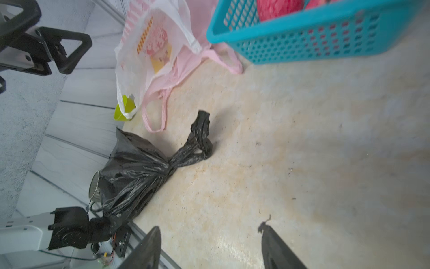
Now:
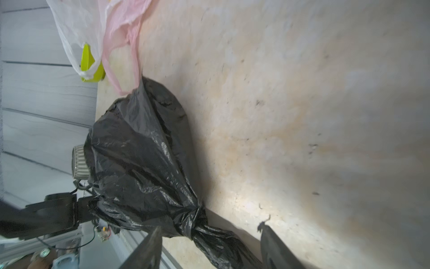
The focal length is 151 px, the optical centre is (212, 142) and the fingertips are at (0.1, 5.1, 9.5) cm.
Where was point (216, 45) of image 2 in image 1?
[230, 108]
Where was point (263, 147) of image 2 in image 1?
[261, 171]
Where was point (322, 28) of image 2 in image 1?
[291, 107]
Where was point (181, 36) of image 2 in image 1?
[206, 99]
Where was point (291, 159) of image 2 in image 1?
[278, 178]
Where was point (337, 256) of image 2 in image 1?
[308, 238]
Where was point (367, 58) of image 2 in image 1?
[313, 124]
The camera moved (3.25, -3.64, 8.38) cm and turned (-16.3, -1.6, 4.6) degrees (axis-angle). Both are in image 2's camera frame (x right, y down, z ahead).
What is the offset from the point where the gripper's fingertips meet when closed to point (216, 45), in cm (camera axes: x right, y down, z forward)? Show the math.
In image 1: (230, 108)
Lens distortion: small
Without the rotation = (230, 108) rotated by (16.3, 1.6, -4.6) degrees = (232, 56)
Disparity in x = 232 − 216 = 16 px
Pixels from centre = 232 − 212 = 20 px
Depth = (focal length × move right − pixels from centre × move ahead) ÷ disparity = (151 × 3.25 − 20 × 8.38) ÷ 16 = (490.75 − 167.6) ÷ 16 = 323.15 ÷ 16 = 20.2 cm
Right of the camera ≈ 0.5 cm
Down from the camera ≈ -12.1 cm
From the fingertips = (right, down, depth) − fingertips = (0.5, -12.1, 20.2) − (0.1, 5.1, 9.5) = (0.4, -17.2, 10.7) cm
Would the fingertips close on that exact spot? no
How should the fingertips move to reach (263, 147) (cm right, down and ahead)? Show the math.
In image 1: (261, 171)
Lens distortion: small, but non-square pixels can throw off triangulation
Estimated depth ≈ 15.1 cm
Right of the camera = (x − centre x) × depth ÷ focal length = (263 − 212) × 15.1 ÷ 151 = 5.1 cm
Down from the camera = (y − centre y) × depth ÷ focal length = (147 − 142) × 15.1 ÷ 151 = 0.5 cm
From the fingertips = (right, down, depth) − fingertips = (5.1, 0.5, 15.1) − (0.1, 5.1, 9.5) = (5.0, -4.6, 5.6) cm
Would the fingertips close on that exact spot? no
